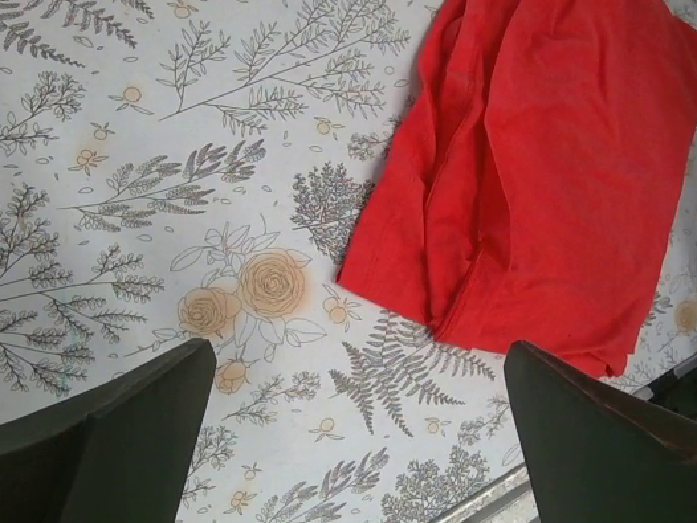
Distance of the spot at (624, 196) from the lens? (in meters) Round it. Answer in JSON. -> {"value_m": 0.38}
Say the depth of the spot at (624, 322). (in meters) Round it. Answer in JSON. -> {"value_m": 0.36}
What depth would a depth sensor at the camera report for the spot at (326, 412)? (in meters) Round it. Answer in JSON. -> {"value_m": 0.31}
What's the camera depth reading for the spot at (640, 246)? (in meters) Round it. Answer in JSON. -> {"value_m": 0.38}
dist the spot at (456, 284) to the spot at (624, 322)? (in meters) Round it. Answer in JSON. -> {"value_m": 0.14}
